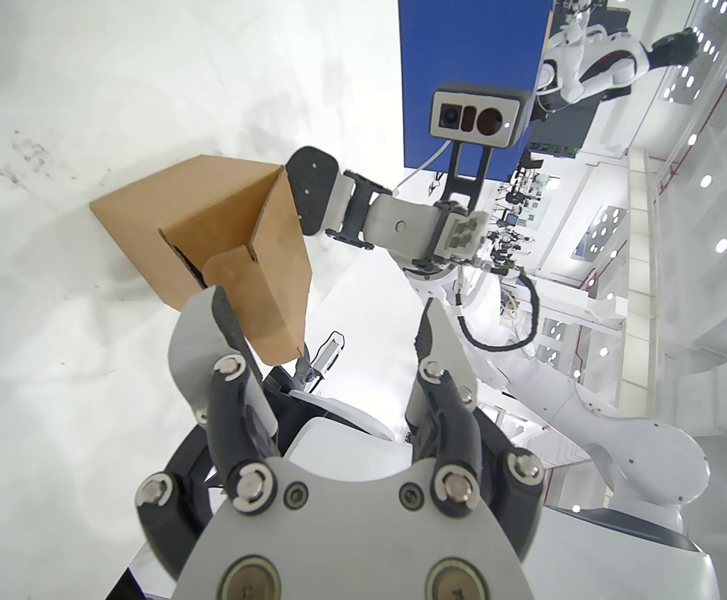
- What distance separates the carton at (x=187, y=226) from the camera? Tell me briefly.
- The depth is 4.6 inches.
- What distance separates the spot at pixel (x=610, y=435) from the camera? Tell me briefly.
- The depth is 15.2 inches.
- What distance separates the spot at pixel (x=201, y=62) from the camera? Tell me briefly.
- The depth is 6.5 inches.
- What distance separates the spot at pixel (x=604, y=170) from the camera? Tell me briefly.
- The depth is 225.6 inches.
